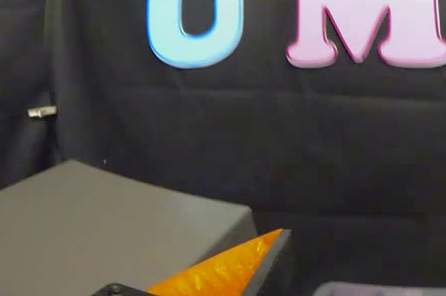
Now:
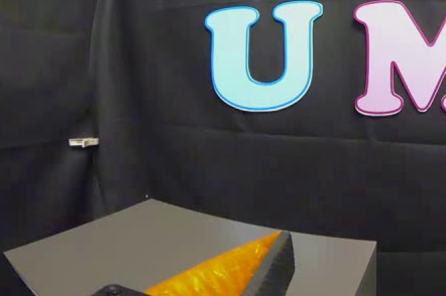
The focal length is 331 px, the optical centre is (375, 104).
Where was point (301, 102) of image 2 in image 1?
[233, 54]
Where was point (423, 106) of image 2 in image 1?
[358, 54]
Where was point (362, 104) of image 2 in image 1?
[293, 53]
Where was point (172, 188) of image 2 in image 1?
[122, 152]
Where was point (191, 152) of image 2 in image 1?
[135, 114]
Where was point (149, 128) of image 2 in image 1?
[100, 93]
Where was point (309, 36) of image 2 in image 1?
out of view
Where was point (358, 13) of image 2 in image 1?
out of view
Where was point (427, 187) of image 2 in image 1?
[366, 146]
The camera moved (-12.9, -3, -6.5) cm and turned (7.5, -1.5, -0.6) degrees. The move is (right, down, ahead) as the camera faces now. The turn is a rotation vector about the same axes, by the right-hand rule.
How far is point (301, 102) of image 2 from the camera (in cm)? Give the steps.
In image 1: (233, 54)
Lens distortion: too large to triangulate
Depth by eye ≈ 77.8 cm
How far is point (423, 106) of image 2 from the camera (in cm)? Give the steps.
In image 1: (358, 54)
Lens distortion: too large to triangulate
Depth by eye ≈ 76.1 cm
